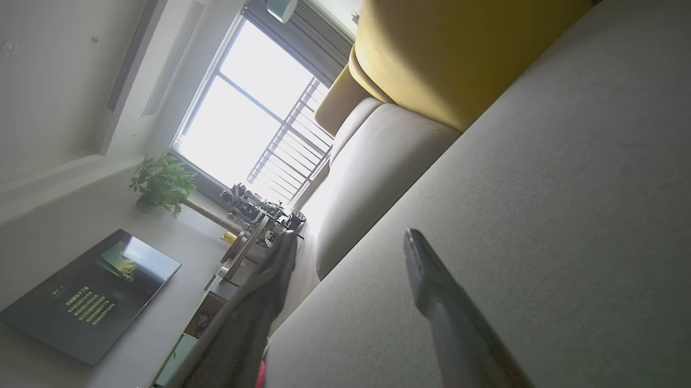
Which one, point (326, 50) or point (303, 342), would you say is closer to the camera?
point (303, 342)

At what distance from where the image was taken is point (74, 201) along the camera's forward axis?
2.618m

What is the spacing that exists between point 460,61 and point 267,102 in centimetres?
342.3

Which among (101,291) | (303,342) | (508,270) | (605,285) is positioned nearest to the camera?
(605,285)

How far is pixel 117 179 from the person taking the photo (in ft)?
10.337

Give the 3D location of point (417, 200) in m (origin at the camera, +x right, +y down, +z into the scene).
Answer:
(0.114, 0.012, 0.425)

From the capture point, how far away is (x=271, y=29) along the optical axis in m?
3.117

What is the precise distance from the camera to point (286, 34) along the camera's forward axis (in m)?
3.131

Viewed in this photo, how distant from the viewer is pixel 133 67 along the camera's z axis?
2.541 m

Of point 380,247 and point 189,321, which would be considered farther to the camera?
point 189,321

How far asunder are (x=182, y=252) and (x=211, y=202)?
0.976 metres

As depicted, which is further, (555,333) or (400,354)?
(400,354)

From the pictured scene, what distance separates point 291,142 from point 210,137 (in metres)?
1.131

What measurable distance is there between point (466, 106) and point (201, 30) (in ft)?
11.495

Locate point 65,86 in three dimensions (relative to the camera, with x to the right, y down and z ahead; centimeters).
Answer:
(-239.8, -92.1, 217.8)

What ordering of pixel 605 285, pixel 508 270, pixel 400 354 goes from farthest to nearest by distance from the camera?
pixel 400 354, pixel 508 270, pixel 605 285

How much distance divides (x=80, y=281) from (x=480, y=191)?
3.016 metres

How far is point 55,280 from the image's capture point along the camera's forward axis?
6.542 ft

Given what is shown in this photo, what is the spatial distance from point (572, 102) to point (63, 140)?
146.12 inches

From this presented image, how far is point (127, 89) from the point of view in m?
2.618

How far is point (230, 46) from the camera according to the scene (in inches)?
128.47

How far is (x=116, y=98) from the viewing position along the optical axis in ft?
8.687

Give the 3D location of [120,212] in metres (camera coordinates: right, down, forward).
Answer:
(-2.445, 0.204, 2.869)
